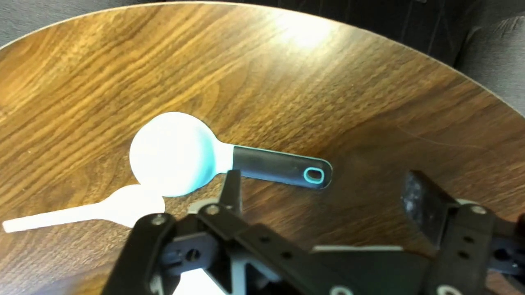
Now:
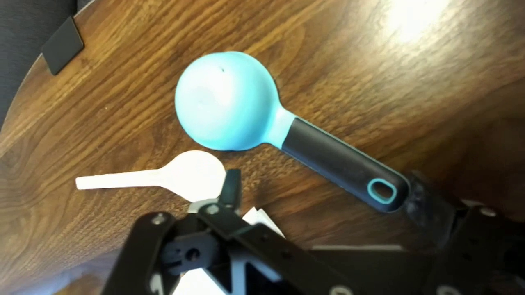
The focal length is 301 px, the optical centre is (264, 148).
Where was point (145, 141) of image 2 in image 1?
[79, 180]
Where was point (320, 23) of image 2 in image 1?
[230, 82]
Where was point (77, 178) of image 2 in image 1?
[4, 222]
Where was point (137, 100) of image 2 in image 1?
[66, 143]
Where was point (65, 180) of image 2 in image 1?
out of view
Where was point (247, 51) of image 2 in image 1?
[172, 102]
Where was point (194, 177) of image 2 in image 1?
[134, 207]
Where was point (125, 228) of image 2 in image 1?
[66, 260]
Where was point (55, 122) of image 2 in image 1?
out of view
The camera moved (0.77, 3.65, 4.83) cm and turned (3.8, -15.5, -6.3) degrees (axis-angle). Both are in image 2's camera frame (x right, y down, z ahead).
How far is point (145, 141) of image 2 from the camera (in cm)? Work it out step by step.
In image 1: (79, 180)
Lens distortion: small
With the camera's turn undone = (79, 180) rotated by (-3.8, 15.5, 6.3) degrees = (173, 181)
Shift in y = 181 − 141 = 40 px
Pixels from centre = 181 − 148 = 33 px
Depth = (focal length × move down − pixels from centre × move ahead) ÷ shift = (301 × 3.65 − 33 × 4.83) ÷ 40 = (1098.65 − 159.39) ÷ 40 = 939.26 ÷ 40 = 23.5 cm
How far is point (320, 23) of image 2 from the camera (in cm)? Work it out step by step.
In image 1: (230, 82)
Lens distortion: small
With the camera's turn undone = (230, 82) rotated by (-3.8, 15.5, 6.3) degrees = (318, 103)
Shift in y = 103 − 23 = 80 px
Pixels from centre = 103 − 148 = -45 px
Depth = (focal length × move down − pixels from centre × move ahead) ÷ shift = (301 × 3.65 − (-45) × 4.83) ÷ 80 = (1098.65 − (-217.35)) ÷ 80 = 1316 ÷ 80 = 16.4 cm
